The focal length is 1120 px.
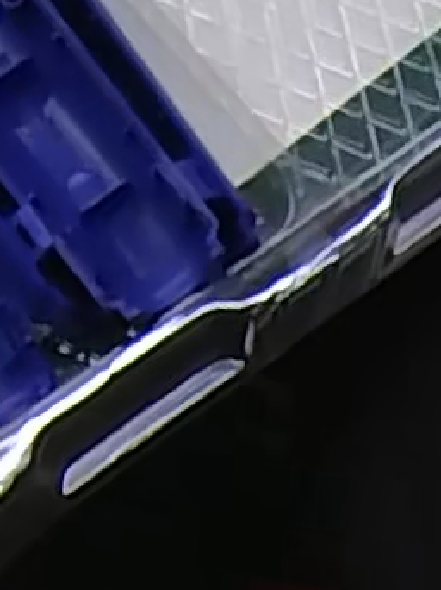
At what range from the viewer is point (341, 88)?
0.301 m

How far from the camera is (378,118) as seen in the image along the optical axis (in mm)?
297

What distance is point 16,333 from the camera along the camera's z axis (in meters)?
0.262

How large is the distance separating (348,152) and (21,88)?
86 mm

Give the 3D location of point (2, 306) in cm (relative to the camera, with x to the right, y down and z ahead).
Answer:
(-5.1, 0.3, 26.3)

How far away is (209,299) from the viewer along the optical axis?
0.829 ft

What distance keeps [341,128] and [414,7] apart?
44 mm

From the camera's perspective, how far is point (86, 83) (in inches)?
10.49

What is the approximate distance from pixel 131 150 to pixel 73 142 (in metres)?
0.018

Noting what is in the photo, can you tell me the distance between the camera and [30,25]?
27.4 cm

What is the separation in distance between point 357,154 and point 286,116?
21mm

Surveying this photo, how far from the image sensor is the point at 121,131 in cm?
26.2

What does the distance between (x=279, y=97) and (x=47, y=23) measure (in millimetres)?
66

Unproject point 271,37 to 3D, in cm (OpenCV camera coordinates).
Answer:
(1.4, -7.0, 30.6)

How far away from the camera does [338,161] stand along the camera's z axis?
29.4 cm

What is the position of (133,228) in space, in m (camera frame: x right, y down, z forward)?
(-0.020, -0.015, 0.261)

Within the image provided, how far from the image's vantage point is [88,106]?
0.268 metres
